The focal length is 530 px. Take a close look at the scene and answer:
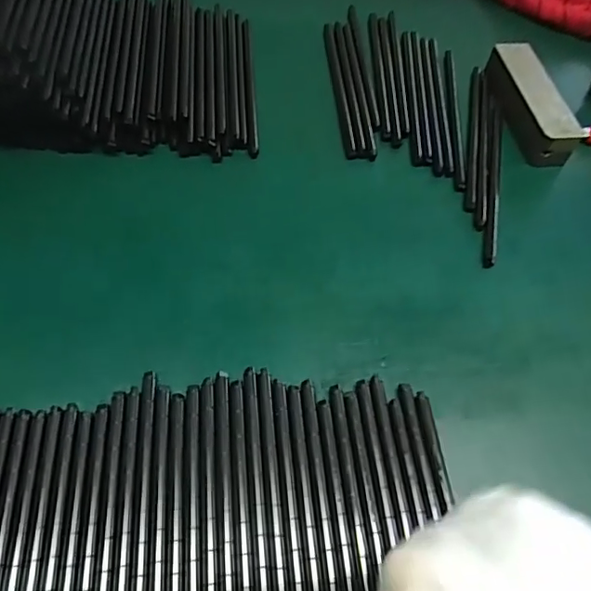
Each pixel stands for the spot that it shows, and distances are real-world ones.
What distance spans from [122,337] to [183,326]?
3.7cm

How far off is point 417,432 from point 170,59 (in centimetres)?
35.1

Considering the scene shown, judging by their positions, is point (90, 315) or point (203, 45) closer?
point (90, 315)

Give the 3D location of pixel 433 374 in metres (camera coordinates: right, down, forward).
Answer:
(0.082, 0.047, 0.312)

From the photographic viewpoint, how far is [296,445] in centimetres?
27.7

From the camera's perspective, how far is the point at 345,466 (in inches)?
10.72

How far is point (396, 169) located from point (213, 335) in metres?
0.196

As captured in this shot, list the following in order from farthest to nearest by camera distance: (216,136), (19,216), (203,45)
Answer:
(203,45) > (216,136) > (19,216)

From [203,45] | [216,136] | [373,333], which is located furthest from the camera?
[203,45]

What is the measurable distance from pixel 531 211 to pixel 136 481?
1.080ft

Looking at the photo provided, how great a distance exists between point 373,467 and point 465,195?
0.221 metres

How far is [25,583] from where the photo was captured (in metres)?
0.235

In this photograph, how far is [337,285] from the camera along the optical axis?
340 millimetres

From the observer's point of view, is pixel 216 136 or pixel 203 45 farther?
pixel 203 45

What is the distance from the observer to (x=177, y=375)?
0.976 ft

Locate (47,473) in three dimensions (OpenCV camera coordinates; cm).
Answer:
(-12.3, 8.8, 26.2)

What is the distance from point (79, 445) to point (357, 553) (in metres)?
0.149

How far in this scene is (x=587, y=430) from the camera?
11.98 inches

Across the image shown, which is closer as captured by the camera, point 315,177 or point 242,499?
point 242,499

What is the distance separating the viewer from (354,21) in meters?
0.515

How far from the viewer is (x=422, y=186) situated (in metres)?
0.398

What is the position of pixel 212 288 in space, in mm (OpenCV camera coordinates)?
(-54, -5, 340)

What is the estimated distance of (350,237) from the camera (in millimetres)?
362
